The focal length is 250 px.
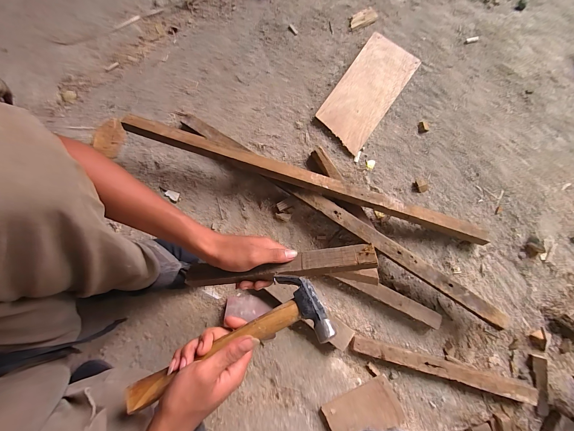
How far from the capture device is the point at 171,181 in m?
0.572

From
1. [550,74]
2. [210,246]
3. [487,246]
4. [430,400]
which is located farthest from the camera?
[550,74]

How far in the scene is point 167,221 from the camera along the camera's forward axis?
1.072ft

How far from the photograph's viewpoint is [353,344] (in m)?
0.478

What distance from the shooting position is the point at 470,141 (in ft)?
1.884

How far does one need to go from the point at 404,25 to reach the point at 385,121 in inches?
11.10

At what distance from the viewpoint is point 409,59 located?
1.993 ft

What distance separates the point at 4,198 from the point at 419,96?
71.8 centimetres

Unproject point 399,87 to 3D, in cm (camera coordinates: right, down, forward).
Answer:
(26.8, -30.3, 59.9)

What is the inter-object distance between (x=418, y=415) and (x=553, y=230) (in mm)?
461

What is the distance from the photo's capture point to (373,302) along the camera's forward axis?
1.677ft

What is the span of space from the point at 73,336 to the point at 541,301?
33.25 inches

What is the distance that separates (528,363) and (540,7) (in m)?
0.848

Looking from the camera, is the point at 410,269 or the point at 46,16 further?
the point at 46,16

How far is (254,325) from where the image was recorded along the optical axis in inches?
11.96

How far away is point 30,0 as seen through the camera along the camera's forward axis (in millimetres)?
653

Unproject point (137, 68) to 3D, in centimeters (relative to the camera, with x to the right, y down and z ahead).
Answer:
(-37.5, -36.9, 63.2)

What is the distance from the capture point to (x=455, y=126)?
586 mm

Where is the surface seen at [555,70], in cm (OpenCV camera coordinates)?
(64.0, -34.6, 60.1)

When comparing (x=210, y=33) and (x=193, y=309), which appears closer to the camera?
(x=193, y=309)

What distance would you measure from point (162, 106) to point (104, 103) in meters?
0.143

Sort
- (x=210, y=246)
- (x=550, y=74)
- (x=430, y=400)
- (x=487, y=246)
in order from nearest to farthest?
(x=210, y=246)
(x=430, y=400)
(x=487, y=246)
(x=550, y=74)

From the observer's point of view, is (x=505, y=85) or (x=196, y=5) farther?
(x=196, y=5)
